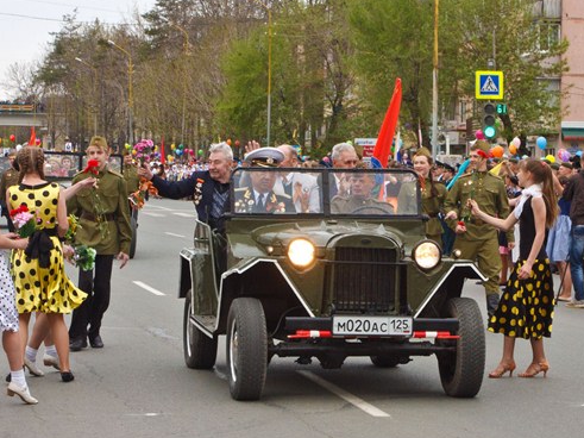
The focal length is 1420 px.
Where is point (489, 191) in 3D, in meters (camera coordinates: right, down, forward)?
(2.02, -0.29, 14.40)

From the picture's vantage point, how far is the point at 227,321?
1038 centimetres

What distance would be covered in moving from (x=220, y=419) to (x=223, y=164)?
2961 millimetres

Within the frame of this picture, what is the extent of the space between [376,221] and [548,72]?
156 ft

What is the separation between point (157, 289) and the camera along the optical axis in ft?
64.8

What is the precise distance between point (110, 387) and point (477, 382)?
2799mm

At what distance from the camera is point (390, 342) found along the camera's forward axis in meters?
9.97

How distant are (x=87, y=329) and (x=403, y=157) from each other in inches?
919

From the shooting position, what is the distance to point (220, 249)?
1106 cm

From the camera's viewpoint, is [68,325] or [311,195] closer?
[311,195]

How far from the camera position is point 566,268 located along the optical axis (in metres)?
19.5

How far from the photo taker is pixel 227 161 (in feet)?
38.9

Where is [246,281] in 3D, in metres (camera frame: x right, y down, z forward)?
(-0.33, 0.45, 10.33)

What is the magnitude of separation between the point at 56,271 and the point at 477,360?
3.30m

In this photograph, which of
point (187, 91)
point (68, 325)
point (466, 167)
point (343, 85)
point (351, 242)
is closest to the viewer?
point (351, 242)

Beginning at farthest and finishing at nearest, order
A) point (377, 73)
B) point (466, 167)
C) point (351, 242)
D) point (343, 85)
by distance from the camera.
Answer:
point (343, 85), point (377, 73), point (466, 167), point (351, 242)

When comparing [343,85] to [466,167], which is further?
[343,85]

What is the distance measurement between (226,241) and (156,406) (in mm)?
1510

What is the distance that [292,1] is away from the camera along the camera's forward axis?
64.1 m

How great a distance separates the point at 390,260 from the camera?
10.1 meters

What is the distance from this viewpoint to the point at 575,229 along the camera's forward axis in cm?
1868

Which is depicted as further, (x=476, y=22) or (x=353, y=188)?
(x=476, y=22)

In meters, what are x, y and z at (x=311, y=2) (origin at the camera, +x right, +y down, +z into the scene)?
(0.90, -10.16, 66.75)
